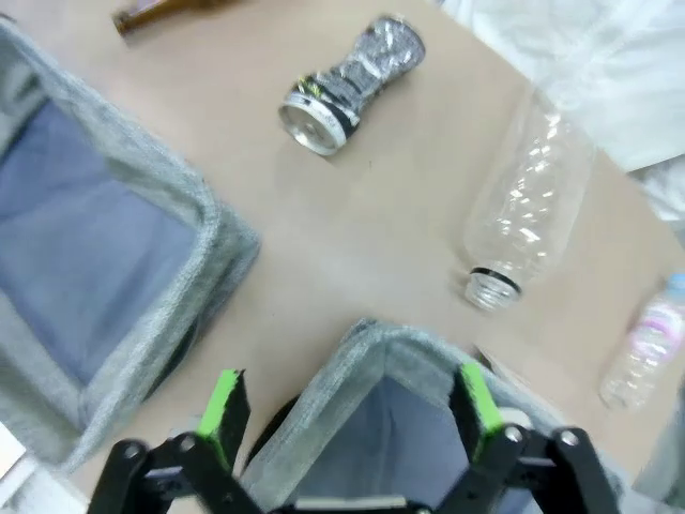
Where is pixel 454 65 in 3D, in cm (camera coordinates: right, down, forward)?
(10.8, -19.2, 32.9)

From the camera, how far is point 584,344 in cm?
31.1

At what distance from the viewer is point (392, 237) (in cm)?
29.8

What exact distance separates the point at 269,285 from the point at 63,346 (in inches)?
7.02

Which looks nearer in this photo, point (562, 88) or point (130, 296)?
point (130, 296)

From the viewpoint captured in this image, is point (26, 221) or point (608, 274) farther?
point (608, 274)

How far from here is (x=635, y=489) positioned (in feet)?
0.988

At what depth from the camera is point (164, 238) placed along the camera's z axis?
26.8cm

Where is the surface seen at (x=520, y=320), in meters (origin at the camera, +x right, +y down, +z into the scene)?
(0.152, 0.048, 0.304)

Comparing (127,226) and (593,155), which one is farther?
(593,155)

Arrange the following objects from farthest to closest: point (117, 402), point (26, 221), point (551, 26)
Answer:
point (551, 26)
point (26, 221)
point (117, 402)

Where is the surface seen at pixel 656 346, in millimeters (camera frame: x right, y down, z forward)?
(321, 84, 295)

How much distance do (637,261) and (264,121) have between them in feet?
1.314

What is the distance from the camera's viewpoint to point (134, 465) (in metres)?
0.079

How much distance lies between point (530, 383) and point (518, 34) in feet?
1.181

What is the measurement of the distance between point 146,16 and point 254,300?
273 millimetres

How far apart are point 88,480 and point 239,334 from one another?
195 mm

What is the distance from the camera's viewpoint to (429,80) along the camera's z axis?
0.323 meters

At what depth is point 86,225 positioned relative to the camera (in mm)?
261

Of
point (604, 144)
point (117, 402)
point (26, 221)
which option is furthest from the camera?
point (604, 144)

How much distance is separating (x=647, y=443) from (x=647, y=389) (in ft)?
0.258

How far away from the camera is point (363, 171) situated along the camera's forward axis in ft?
0.991

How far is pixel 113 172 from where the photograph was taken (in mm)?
256
